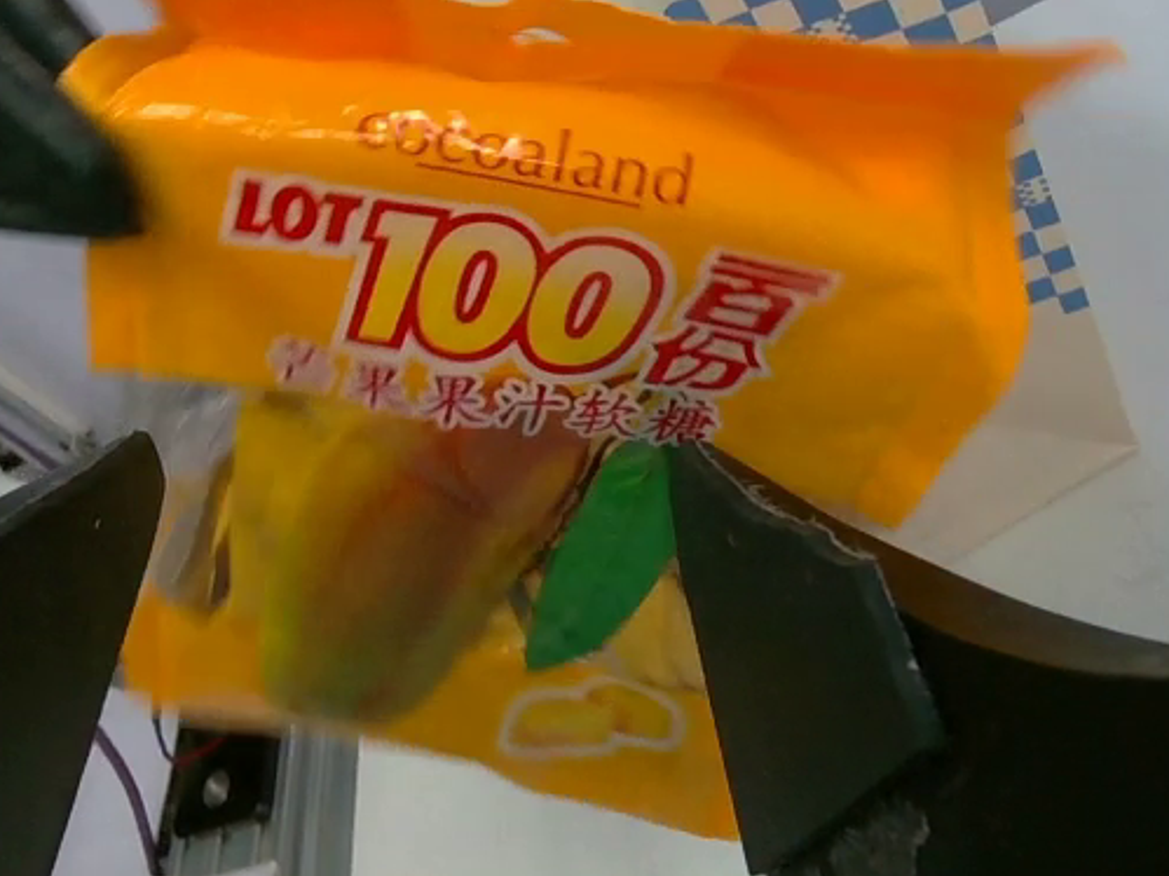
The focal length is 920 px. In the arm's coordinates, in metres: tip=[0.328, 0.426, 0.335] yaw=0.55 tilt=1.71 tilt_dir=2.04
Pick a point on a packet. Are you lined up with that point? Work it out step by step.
Packet: at (481, 251)
Spot straight below the gripper: (414, 460)
Offset right in the image ≈ 0.030 m
Offset up in the image ≈ 0.001 m
Image right, in the arm's axes = (cos(yaw), sin(yaw)) = (cos(0.55), sin(0.55)) = (0.853, 0.523)
Image up, in the arm's axes = (-sin(yaw), cos(yaw)) = (-0.523, 0.853)
Move = offset right × image right + offset up × image up = 0.030 × (0.853, 0.523) + 0.001 × (-0.523, 0.853) = (0.025, 0.017) m
Target = tip + move = (0.328, 0.426) + (0.025, 0.017) = (0.353, 0.443) m
Length of the move = √(0.025² + 0.017²) = 0.030 m
Lined up (within 0.02 m)? 0.030 ≥ 0.02, so no
